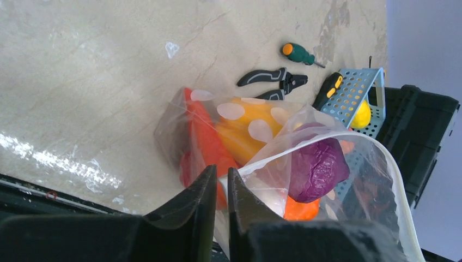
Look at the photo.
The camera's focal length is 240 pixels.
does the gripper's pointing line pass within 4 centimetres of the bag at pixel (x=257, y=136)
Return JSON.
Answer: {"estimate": false}
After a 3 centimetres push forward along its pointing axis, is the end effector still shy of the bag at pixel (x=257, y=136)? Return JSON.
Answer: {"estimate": true}
